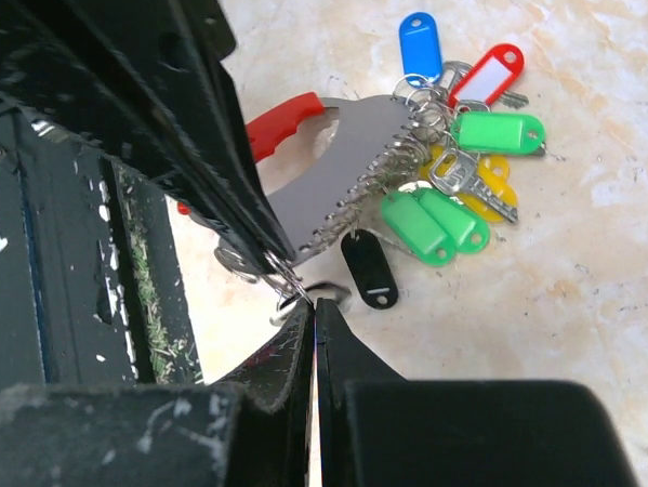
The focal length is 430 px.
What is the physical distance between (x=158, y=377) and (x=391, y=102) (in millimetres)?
225

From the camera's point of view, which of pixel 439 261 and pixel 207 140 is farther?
pixel 439 261

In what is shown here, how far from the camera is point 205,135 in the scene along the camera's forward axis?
11.8cm

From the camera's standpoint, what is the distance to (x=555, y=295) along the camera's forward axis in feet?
0.707

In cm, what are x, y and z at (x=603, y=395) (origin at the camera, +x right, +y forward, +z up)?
(13.7, 20.4, -7.5)

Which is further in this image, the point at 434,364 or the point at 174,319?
the point at 174,319

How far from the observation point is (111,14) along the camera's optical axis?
0.092 m

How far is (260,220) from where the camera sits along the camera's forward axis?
13.9 cm

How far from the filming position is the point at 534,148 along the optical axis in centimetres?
22.5

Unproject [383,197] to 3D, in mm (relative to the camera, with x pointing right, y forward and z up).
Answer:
(33, 238, 26)

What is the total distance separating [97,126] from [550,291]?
213 mm

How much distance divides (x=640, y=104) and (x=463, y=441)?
10.29 inches

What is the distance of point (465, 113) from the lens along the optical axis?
0.234 metres

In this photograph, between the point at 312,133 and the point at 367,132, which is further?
the point at 312,133

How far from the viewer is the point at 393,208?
232 millimetres

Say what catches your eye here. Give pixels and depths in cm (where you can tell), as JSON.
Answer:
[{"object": "keyring", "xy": [341, 175]}, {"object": "keys", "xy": [451, 178], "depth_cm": 22.9}]

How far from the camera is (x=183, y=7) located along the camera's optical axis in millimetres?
100

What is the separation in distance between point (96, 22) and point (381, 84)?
0.623 feet
